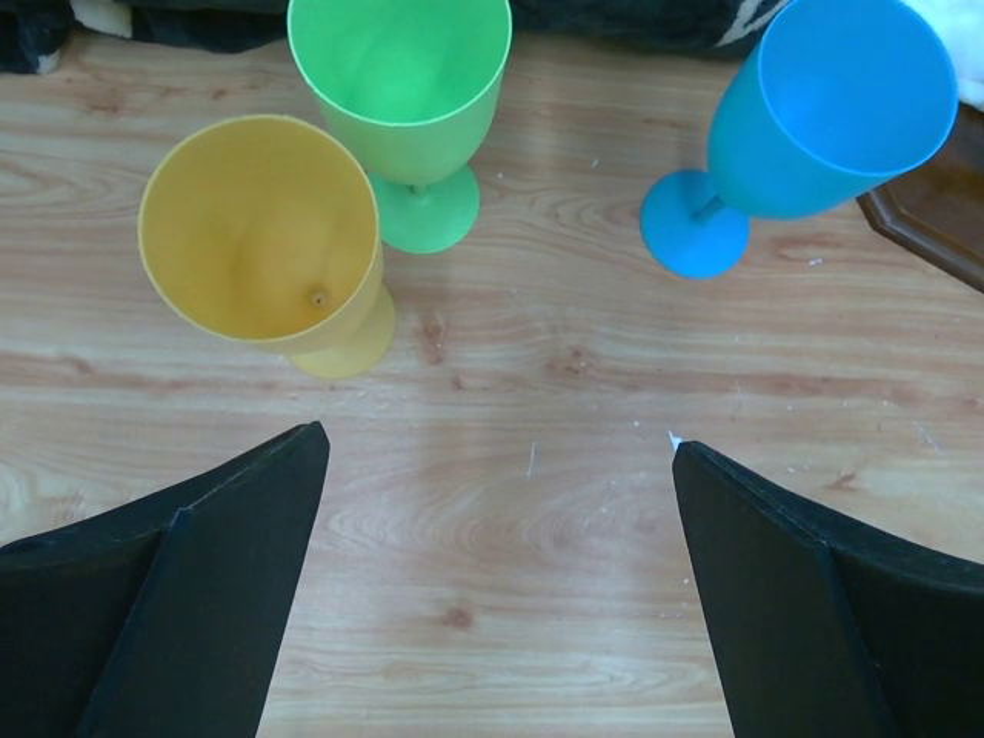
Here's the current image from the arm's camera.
**Question:** If the green cup were stacked directly on top of the blue goblet, which way would the green cup have to shift sideways in the image: left or right?
**Answer:** right

**Question:** If the gripper needs to reach the blue goblet, does it go left or right from the camera's viewpoint?
**Answer:** right

